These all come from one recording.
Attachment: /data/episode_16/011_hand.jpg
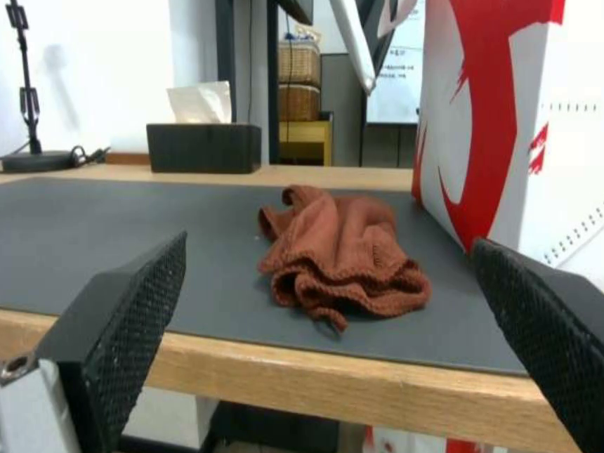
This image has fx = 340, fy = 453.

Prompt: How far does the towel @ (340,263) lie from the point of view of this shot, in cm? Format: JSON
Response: {"result_cm": 22.0}

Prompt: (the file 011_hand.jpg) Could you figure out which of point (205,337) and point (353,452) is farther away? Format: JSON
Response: {"result": "point (353,452)"}

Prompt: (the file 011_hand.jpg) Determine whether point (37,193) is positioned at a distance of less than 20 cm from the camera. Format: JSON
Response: {"result": false}

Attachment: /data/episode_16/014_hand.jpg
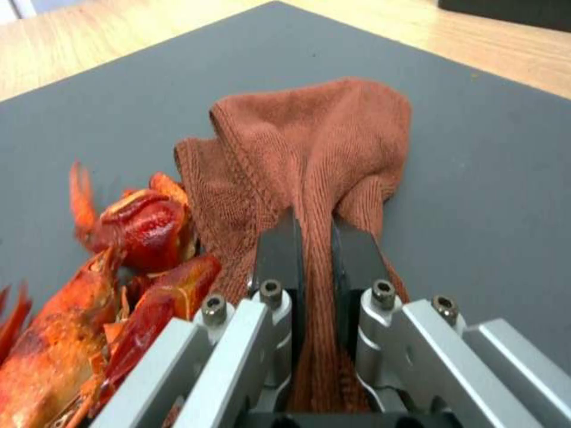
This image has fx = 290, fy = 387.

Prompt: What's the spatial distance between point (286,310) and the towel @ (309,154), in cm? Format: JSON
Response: {"result_cm": 8.1}

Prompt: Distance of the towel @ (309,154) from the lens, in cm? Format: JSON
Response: {"result_cm": 14.9}

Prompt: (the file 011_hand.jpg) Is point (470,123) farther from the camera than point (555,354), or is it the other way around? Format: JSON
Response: {"result": "point (470,123)"}

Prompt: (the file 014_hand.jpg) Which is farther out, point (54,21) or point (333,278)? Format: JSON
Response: {"result": "point (54,21)"}

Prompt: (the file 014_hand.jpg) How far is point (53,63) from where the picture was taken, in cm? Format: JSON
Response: {"result_cm": 36.7}

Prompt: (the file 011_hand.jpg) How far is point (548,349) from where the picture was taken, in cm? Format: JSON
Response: {"result_cm": 8.7}

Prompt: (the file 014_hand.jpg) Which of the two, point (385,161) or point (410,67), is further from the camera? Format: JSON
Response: {"result": "point (410,67)"}

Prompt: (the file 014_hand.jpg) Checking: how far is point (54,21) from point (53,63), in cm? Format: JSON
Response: {"result_cm": 22.4}

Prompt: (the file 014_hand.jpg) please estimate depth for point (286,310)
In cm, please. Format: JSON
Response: {"result_cm": 8.2}

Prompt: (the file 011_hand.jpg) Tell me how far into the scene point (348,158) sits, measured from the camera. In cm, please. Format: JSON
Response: {"result_cm": 275.4}

